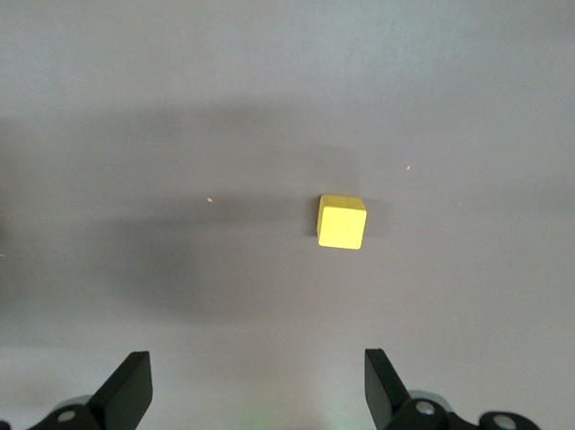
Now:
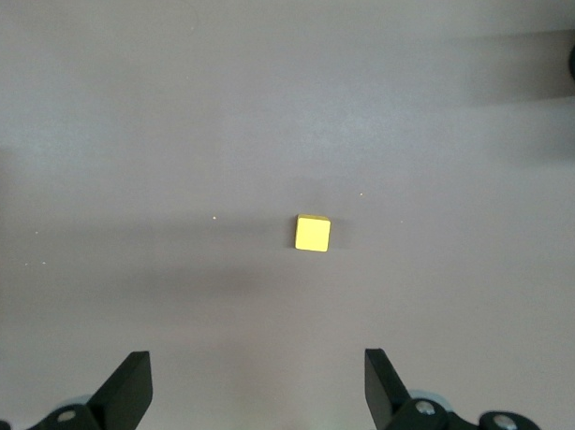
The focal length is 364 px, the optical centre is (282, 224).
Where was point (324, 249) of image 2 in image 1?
[356, 245]
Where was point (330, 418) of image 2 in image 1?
[352, 413]
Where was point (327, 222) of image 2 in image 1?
[361, 212]
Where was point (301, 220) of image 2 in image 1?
[326, 208]
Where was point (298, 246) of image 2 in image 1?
[322, 241]
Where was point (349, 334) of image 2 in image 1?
[380, 332]
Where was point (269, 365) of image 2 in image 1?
[284, 362]
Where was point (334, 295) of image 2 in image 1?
[365, 291]
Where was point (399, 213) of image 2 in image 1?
[458, 192]
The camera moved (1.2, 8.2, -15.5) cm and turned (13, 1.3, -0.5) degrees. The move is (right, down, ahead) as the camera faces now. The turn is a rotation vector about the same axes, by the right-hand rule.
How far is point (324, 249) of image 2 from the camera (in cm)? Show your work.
In image 1: (356, 245)
Lens distortion: small
Without the rotation = (356, 245) rotated by (-13, -1.3, 0.5) degrees = (350, 331)
Shift in y = 331 − 249 = 82 px
Pixels from centre = 331 − 224 = 107 px
Depth = (focal length × move down − pixels from centre × move ahead) / shift = (364 × 8.2 − 107 × (-15.5)) / 82 = (2984.8 − (-1658.5)) / 82 = 4643.3 / 82 = 56.6 cm
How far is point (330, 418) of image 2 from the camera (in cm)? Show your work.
In image 1: (352, 413)
Lens distortion: small
Without the rotation = (352, 413) rotated by (-13, -1.3, 0.5) degrees = (352, 534)
Shift in y = 534 − 418 = 116 px
Pixels from centre = 534 − 224 = 310 px
Depth = (focal length × move down − pixels from centre × move ahead) / shift = (364 × 8.2 − 310 × (-15.5)) / 116 = (2984.8 − (-4805)) / 116 = 7789.8 / 116 = 67.2 cm
